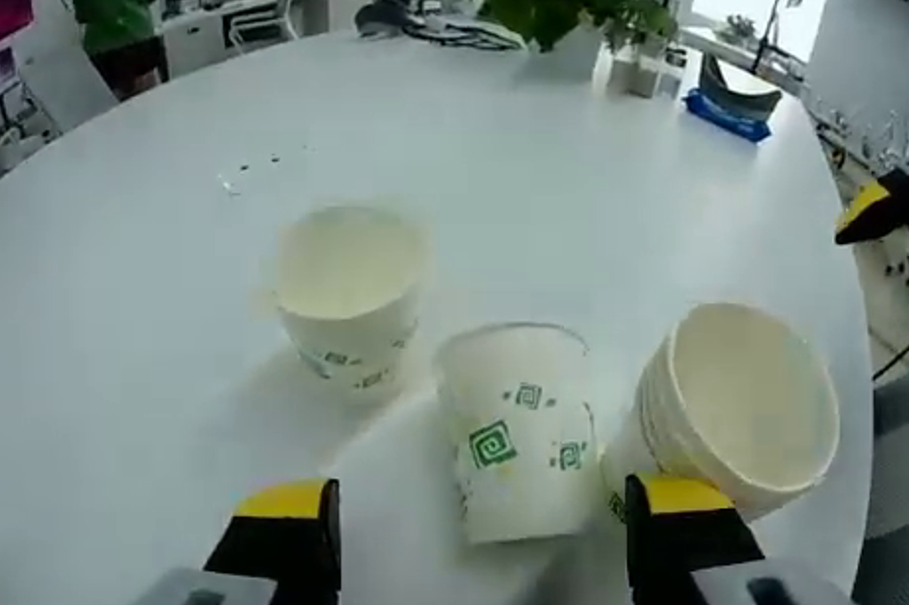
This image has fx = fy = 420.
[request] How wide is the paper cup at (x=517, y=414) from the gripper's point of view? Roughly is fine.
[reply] 5 centimeters
